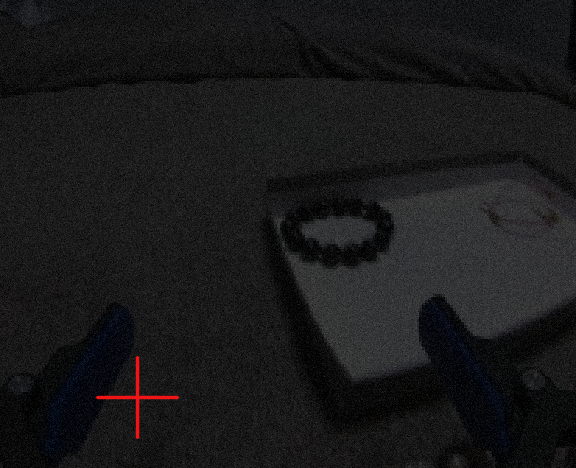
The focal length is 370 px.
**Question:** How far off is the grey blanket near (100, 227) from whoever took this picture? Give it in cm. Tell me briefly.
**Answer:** I'd estimate 29.4 cm.

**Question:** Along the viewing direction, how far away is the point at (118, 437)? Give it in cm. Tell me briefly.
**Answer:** Estimated at 14.5 cm.

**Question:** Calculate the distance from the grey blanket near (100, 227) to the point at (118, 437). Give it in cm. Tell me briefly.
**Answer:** 20.1 cm

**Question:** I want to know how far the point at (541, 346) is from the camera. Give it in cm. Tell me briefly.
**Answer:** Somewhere near 18.0 cm.

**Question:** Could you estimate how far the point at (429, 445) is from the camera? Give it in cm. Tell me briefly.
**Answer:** Approximately 14.5 cm.

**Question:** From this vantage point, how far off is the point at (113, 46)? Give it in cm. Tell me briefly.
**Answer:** 69.2 cm from the camera.

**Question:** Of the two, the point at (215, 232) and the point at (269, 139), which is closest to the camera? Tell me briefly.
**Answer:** The point at (215, 232), it seems.

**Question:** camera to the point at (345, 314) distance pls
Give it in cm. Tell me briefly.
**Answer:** The point at (345, 314) sits about 21.8 cm away.

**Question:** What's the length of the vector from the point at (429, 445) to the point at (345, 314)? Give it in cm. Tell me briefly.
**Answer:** Estimated: 9.6 cm.

